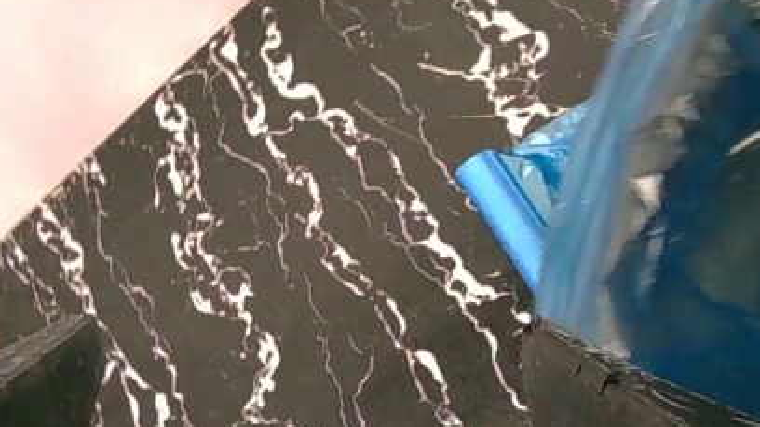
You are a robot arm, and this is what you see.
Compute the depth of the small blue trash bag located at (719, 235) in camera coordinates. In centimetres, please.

24.1

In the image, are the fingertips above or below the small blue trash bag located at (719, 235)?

below

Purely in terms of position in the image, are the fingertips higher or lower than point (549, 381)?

higher

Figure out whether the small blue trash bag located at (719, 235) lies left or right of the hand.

right

